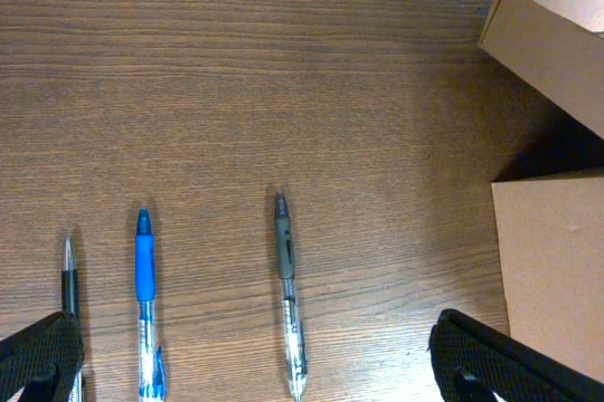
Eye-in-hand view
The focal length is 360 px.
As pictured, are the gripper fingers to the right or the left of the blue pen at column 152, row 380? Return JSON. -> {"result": "right"}
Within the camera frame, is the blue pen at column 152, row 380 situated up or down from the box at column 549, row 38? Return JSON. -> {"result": "down"}
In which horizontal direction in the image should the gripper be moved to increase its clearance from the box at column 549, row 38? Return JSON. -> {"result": "left"}
